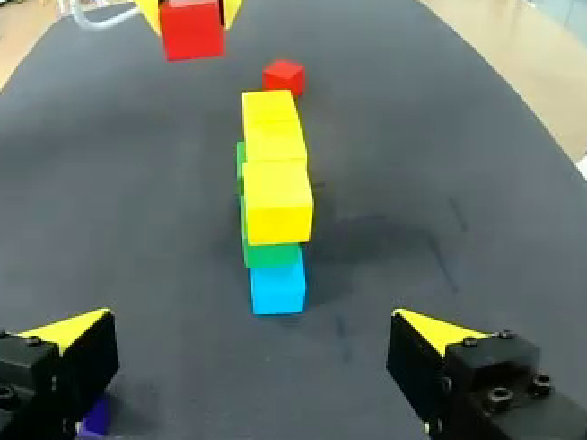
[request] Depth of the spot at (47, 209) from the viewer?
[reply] 0.268 m
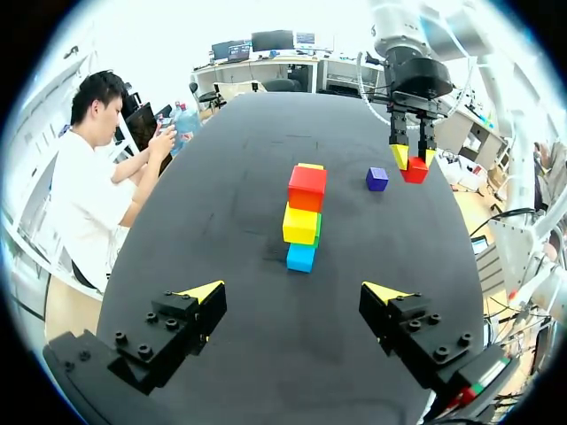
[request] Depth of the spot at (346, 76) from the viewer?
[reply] 2.099 m
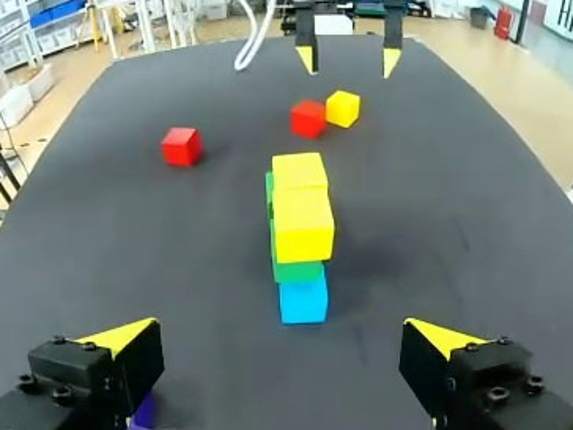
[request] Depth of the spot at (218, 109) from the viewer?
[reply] 0.422 m
